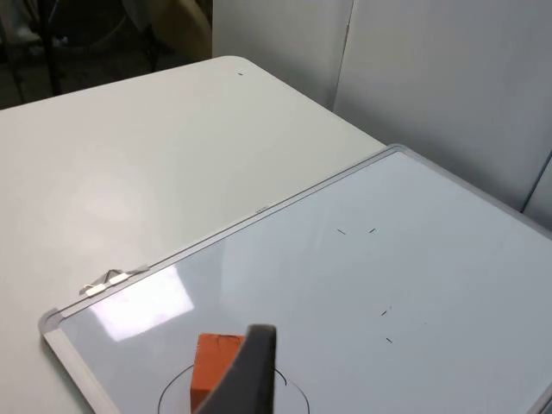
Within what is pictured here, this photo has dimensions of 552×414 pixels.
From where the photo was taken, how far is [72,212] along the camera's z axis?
665mm

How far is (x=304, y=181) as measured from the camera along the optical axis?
2.537ft

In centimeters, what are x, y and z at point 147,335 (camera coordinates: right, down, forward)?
(-12.8, 11.4, 53.1)

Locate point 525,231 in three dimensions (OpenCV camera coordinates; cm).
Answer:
(34.2, 1.3, 72.6)

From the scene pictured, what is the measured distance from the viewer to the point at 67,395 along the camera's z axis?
0.480 m

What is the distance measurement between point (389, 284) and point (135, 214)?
32.9cm

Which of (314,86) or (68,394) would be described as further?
(314,86)

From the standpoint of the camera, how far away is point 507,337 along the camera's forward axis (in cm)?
57.7

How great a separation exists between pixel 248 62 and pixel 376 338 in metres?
0.696

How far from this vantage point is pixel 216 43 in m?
1.237

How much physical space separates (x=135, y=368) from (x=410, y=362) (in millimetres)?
272

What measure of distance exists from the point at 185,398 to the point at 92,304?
14.9cm

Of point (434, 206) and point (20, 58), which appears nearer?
point (434, 206)

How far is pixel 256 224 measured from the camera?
67.7 centimetres

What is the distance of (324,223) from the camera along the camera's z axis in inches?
27.25

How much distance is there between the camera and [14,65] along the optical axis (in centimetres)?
244.7

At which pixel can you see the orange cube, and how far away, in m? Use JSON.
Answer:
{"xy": [214, 360], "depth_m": 0.397}

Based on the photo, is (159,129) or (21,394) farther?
(159,129)
